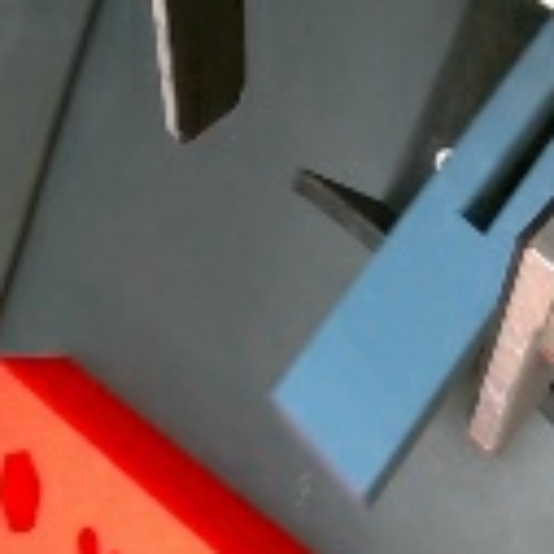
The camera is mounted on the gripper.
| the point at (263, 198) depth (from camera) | 0.348 m. |
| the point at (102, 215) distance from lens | 0.412 m. |
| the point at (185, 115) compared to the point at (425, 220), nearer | The point at (185, 115). |
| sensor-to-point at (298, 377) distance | 0.215 m. |
